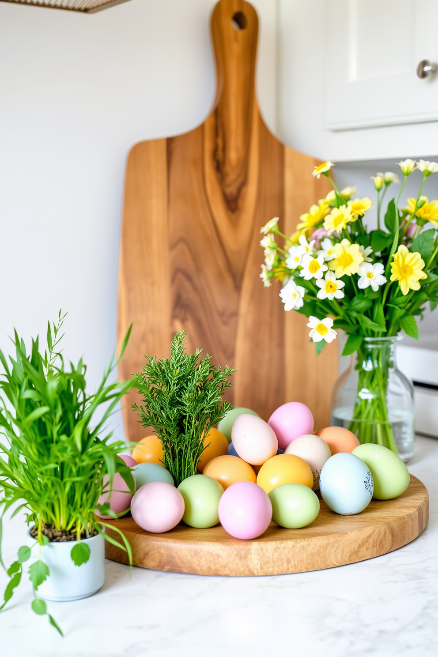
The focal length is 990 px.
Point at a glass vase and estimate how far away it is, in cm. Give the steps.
Location: (375, 397)
Edge pixels: (364, 338), (404, 462)
Apparent size = √((404 - 364)² + (462 - 338)²) = 130 px
True size ≈ 16.0 cm
Distance = focal length · true size / apparent size = 990 · 16.0 / 130 = 121.8 cm
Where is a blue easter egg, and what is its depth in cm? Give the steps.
Location: (346, 484)
Edge pixels: (339, 452), (353, 514)
Apparent size = √((353 - 339)² + (514 - 452)²) = 64 px
True size ≈ 6.1 cm
Distance = focal length · true size / apparent size = 990 · 6.1 / 64 = 94.4 cm
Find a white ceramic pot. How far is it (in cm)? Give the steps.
Location: (67, 572)
Edge pixels: (29, 565), (104, 565)
Apparent size = 104 - 29 = 75 px
True size ≈ 6.5 cm
Distance = focal length · true size / apparent size = 990 · 6.5 / 75 = 85.8 cm
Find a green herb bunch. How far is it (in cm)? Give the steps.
Location: (183, 405)
Edge pixels: (177, 485), (184, 332)
Apparent size = √((184 - 177)² + (485 - 332)²) = 153 px
True size ≈ 15.1 cm
Distance = focal length · true size / apparent size = 990 · 15.1 / 153 = 97.7 cm
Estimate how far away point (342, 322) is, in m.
1.17
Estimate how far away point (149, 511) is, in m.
0.91
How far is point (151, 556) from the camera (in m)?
0.92
